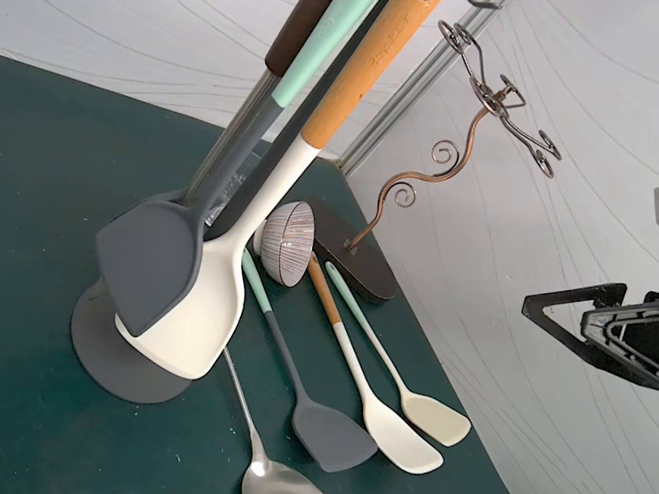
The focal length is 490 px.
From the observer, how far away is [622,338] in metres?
0.39

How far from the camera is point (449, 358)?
0.90 meters

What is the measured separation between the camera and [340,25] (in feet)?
0.94

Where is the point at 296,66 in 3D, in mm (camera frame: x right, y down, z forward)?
(-22, -99, 302)

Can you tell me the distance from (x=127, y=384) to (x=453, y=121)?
71.6cm

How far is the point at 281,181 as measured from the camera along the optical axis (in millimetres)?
334

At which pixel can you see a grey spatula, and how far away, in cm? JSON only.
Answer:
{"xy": [148, 274], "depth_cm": 36.7}

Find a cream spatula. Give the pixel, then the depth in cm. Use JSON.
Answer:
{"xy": [192, 328], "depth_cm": 37.7}

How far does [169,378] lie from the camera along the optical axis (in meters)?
0.47

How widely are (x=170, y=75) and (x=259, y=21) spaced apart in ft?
0.49

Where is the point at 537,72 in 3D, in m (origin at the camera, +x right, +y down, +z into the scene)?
(0.320, -0.253, 0.852)

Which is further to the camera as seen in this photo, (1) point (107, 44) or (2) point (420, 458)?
(1) point (107, 44)

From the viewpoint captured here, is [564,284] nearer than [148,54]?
No

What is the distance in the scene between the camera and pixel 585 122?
2.625ft

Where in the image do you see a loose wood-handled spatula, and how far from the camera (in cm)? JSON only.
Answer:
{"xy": [403, 438], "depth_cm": 62.6}

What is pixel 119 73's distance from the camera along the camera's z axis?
69.0 cm

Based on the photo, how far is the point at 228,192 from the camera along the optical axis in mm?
377

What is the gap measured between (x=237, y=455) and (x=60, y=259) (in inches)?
10.28

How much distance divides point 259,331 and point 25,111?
370mm
